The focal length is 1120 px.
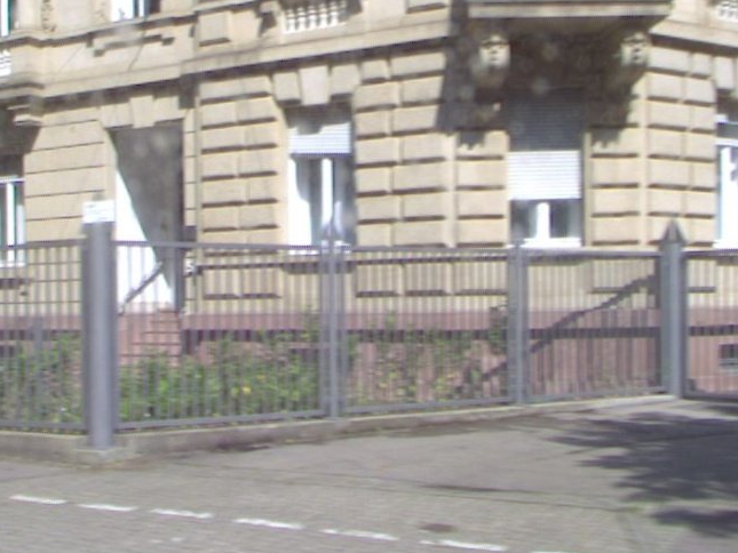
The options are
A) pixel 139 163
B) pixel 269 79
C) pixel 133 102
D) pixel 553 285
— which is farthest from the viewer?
pixel 139 163

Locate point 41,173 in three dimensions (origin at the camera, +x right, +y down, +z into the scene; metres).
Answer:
(-5.41, -1.64, 18.16)

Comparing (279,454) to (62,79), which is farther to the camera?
(62,79)

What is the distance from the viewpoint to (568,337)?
14.9 metres

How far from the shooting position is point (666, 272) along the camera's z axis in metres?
14.7

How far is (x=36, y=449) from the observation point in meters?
10.3

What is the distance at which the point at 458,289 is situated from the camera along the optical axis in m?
14.6

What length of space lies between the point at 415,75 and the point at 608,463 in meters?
6.96

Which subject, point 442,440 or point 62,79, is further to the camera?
point 62,79

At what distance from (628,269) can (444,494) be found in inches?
280

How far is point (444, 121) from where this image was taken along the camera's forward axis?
14834mm

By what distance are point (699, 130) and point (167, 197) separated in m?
8.62

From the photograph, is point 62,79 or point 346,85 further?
point 62,79

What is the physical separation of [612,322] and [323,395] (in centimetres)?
467

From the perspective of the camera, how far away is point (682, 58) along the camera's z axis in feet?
50.5

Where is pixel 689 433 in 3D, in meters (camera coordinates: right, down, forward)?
(3.17, 1.52, 11.57)

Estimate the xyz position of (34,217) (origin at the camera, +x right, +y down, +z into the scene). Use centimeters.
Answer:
(-555, -95, 1820)

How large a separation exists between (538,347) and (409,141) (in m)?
3.10

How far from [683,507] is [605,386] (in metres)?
6.56

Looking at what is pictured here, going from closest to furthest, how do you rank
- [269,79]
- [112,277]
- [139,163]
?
1. [112,277]
2. [269,79]
3. [139,163]

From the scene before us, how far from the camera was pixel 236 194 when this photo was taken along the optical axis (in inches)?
639

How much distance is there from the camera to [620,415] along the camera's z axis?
13282 millimetres

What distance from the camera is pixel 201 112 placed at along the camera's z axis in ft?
54.4
